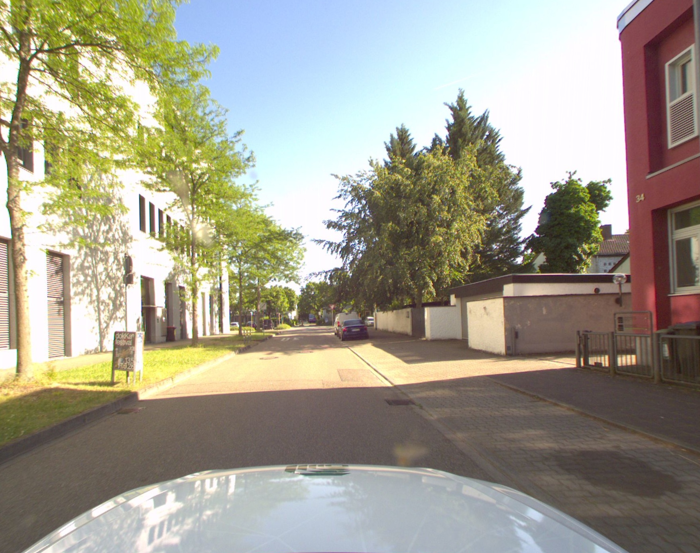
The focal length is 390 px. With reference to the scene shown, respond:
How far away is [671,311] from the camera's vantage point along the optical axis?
375 inches

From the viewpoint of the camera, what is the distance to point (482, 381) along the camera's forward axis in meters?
8.54

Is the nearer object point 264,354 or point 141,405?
point 141,405

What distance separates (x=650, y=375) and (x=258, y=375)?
8.71 meters

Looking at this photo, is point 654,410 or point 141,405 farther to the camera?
point 141,405

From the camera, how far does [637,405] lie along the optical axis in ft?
19.8

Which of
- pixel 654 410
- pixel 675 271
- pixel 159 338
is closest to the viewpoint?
pixel 654 410

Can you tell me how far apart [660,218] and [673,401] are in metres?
5.25

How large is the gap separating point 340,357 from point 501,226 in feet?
59.9

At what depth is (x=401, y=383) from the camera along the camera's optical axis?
896cm

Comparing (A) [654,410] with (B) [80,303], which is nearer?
(A) [654,410]

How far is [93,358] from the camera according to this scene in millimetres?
13978

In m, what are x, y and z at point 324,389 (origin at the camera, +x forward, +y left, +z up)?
(8.26, 0.59, -2.43)

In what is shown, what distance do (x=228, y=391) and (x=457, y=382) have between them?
502cm

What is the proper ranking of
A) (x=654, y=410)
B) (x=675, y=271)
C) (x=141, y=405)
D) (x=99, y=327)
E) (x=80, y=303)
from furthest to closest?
(x=99, y=327) > (x=80, y=303) > (x=675, y=271) > (x=141, y=405) > (x=654, y=410)

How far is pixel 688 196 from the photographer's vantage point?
8.89 m

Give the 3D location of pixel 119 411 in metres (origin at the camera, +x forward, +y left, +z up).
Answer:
(6.55, 4.24, -2.43)

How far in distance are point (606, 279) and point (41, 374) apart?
1851 centimetres

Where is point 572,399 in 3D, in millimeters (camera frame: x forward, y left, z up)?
(6640, -3609, -2021)

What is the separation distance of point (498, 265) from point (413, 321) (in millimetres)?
9792

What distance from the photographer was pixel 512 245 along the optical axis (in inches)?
1055

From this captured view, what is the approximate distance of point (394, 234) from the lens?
1030 inches

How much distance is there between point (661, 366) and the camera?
924 centimetres
